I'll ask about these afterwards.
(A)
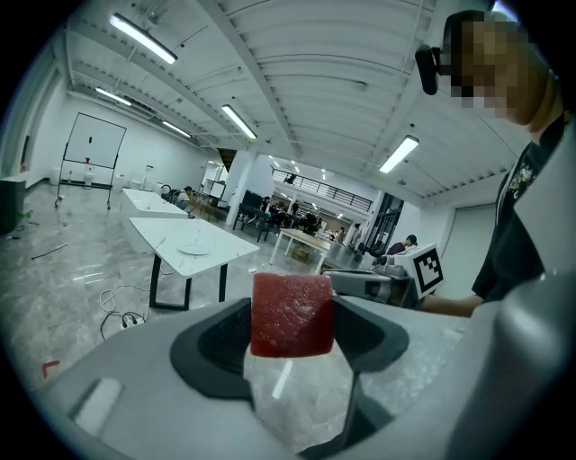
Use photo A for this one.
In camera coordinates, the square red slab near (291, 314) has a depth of 0.3 ft.
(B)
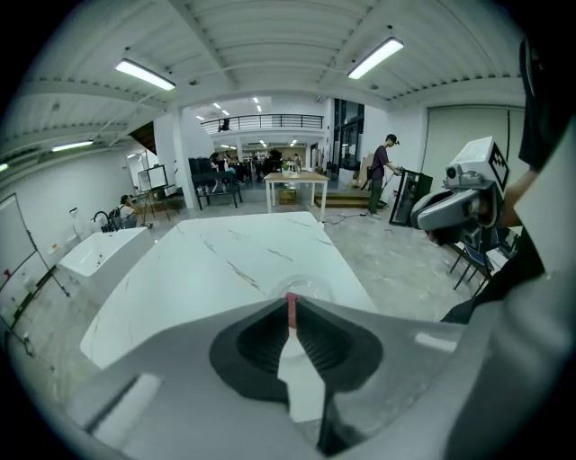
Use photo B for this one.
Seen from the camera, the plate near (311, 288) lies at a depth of 1.0 ft.
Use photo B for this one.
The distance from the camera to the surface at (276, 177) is 6.9 ft.
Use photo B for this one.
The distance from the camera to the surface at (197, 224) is 2.0 ft.
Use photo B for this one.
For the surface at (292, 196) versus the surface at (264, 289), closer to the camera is the surface at (264, 289).
